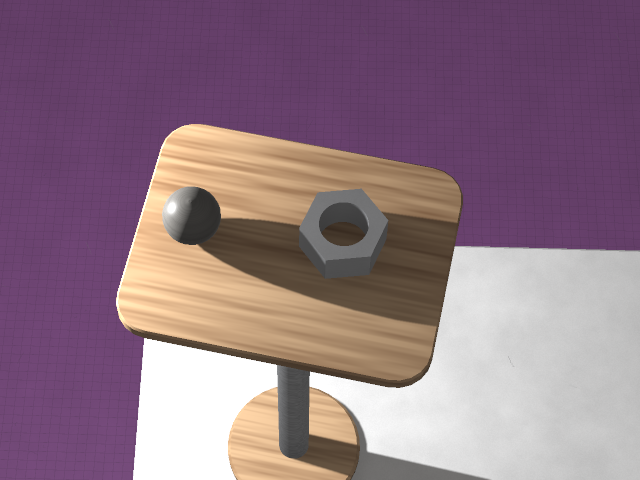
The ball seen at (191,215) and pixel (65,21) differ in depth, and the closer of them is the ball seen at (191,215).
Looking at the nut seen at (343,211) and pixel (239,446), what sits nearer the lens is the nut seen at (343,211).
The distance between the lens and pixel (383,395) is 111 centimeters.
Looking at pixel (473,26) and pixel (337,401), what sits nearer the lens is pixel (337,401).
